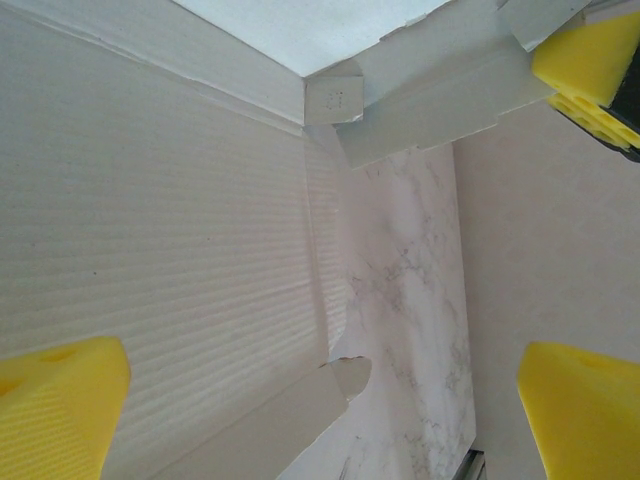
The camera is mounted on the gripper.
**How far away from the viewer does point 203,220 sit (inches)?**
5.7

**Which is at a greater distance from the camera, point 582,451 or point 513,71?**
point 513,71

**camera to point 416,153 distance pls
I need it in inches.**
17.4

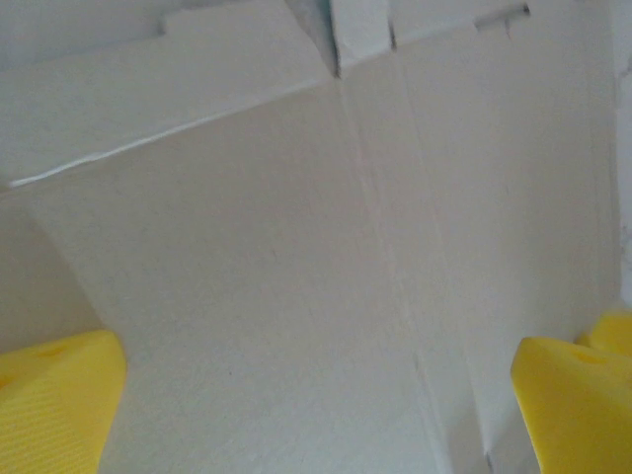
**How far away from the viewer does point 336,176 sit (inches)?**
4.9

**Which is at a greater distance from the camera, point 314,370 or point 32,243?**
point 314,370

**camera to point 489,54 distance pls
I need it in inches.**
6.2

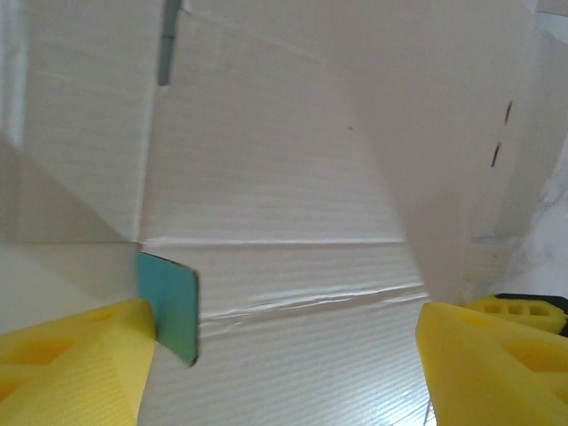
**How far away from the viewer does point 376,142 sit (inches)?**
5.8

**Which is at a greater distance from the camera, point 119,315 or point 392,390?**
point 392,390

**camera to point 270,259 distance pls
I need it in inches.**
5.1

